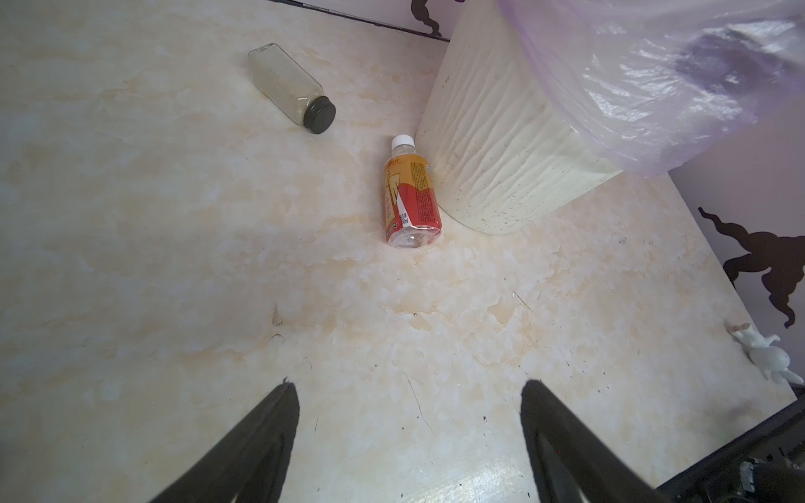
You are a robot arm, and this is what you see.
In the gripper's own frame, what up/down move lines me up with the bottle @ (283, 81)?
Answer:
3.8 inches up.
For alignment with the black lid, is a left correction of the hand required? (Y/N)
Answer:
Y.
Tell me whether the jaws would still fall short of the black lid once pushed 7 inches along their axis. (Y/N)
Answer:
Y.
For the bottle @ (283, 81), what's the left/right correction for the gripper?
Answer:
5.6 inches to the left.
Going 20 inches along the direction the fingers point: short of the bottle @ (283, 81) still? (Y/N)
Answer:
N.
